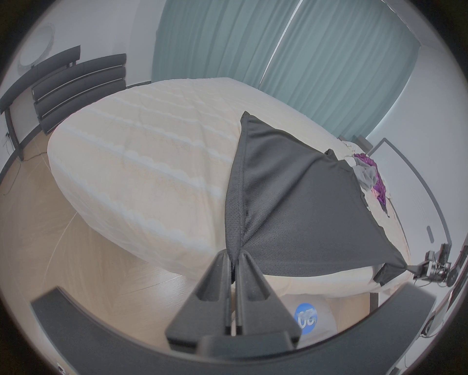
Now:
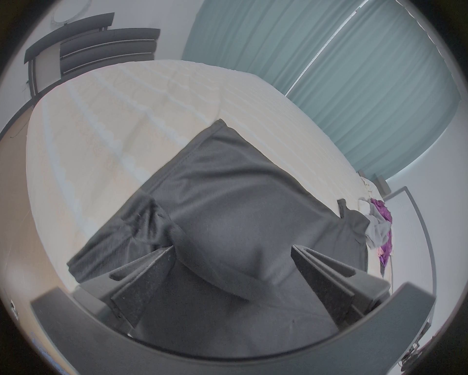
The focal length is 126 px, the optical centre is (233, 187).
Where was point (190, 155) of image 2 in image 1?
[244, 144]
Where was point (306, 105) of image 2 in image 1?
[278, 92]
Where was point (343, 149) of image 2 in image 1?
[320, 122]
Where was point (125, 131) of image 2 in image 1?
[196, 136]
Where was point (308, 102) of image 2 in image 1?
[279, 89]
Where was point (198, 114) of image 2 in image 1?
[227, 120]
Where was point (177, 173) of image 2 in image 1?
[245, 153]
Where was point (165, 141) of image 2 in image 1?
[224, 139]
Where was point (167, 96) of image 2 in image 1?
[197, 110]
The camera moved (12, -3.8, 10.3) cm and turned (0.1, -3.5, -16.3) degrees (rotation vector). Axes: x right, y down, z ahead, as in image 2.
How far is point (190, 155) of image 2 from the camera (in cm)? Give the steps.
Same point in image 1: (244, 144)
Lens distortion: small
Corrected for the turn = (244, 144) rotated by (-0.1, 3.5, 16.3) degrees = (263, 150)
Parallax in x = 263 − 190 = 73 px
Pixels from centre = 263 − 233 = 30 px
Depth = (focal length × move right − pixels from centre × move ahead) / parallax = (126 × 12 − 30 × 10.3) / 73 = (1512 − 309) / 73 = 1203 / 73 = 16.5 cm
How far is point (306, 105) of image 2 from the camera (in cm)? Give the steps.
Same point in image 1: (278, 92)
Lens distortion: too large to triangulate
Depth ≈ 109.3 cm
